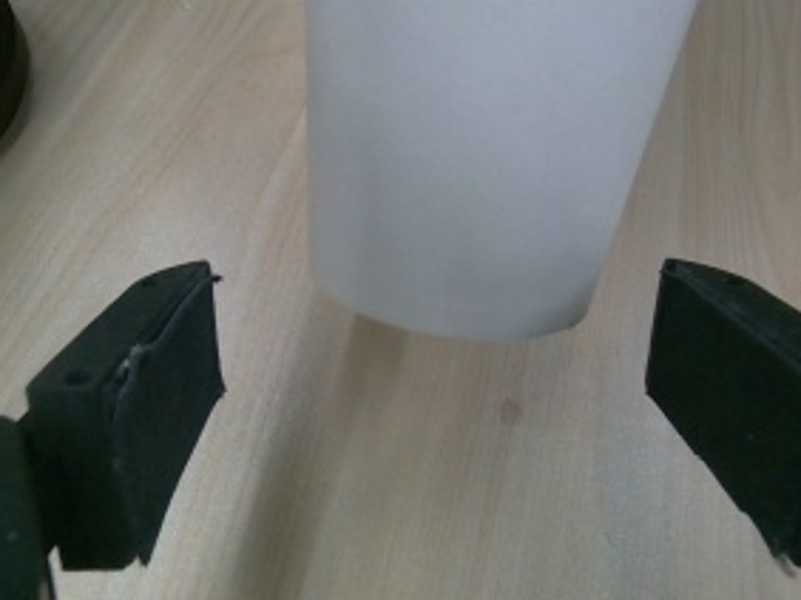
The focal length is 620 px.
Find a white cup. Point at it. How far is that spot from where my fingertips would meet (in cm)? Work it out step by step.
Where the fingertips would meet: pixel (431, 294), depth ≈ 11.2 cm
White cup: pixel (498, 24), depth ≈ 8.0 cm
Ahead = object depth - fingertip depth = 8.0 - 11.2 = -3.2 cm
Right of the fingertips ≈ 0.6 cm
Down from the fingertips ≈ -3.7 cm
Total distance = sqrt(ahead^2 + right^2 + down^2) = sqrt((-3.2)^2 + 0.6^2 + (-3.7)^2) = 4.9 cm
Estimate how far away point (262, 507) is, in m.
0.14
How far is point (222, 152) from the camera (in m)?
0.18
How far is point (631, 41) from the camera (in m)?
0.08
